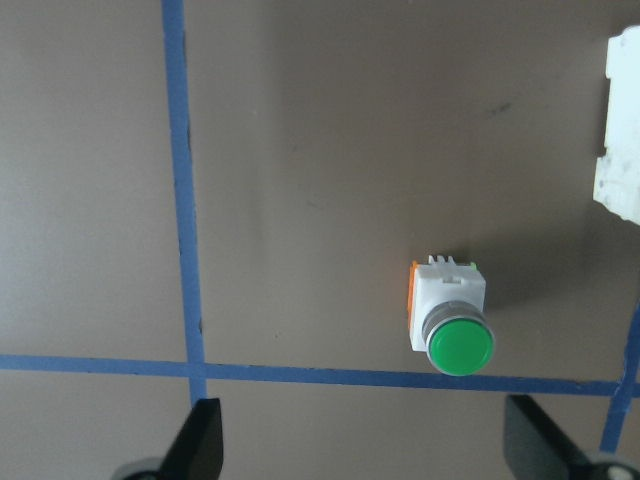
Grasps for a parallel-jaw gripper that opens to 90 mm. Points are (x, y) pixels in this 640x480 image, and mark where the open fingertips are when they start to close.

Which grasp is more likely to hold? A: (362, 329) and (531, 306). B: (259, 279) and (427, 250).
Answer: A

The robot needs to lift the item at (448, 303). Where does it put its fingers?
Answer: [[385, 307], [508, 309]]

